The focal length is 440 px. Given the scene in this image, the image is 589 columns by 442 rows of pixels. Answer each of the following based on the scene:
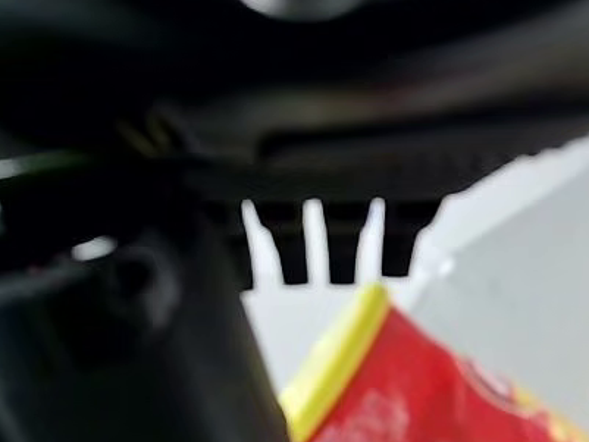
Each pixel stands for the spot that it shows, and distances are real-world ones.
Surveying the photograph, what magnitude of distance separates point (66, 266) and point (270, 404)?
36mm

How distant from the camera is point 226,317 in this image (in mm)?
62

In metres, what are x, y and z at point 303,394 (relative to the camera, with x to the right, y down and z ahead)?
(0.002, 0.043, 0.105)

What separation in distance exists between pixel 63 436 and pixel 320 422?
6.4cm

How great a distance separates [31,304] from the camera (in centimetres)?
5.0

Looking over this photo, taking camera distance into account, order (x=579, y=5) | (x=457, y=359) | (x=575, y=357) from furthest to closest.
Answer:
(x=575, y=357) > (x=457, y=359) > (x=579, y=5)

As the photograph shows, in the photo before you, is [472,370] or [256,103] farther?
[472,370]

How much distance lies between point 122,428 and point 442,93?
0.054 m

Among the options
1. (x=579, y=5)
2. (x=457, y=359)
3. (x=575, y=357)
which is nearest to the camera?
(x=579, y=5)

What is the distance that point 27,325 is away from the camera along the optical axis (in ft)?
0.166

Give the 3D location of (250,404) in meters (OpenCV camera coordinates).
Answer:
(-0.007, 0.027, 0.064)

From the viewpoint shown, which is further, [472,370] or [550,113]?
[472,370]

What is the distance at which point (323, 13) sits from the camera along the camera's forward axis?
0.148ft

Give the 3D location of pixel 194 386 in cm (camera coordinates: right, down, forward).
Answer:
(-1.3, 2.2, 5.6)

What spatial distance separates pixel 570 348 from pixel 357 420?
39.7cm

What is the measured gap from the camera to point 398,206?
0.320 ft

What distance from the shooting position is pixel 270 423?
6.7cm

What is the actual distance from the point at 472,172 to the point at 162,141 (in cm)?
4.2

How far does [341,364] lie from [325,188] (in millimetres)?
54

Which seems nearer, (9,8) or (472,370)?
(9,8)

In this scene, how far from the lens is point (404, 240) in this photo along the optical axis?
0.371 feet

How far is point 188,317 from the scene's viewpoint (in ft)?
0.186

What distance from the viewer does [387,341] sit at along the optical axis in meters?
0.108
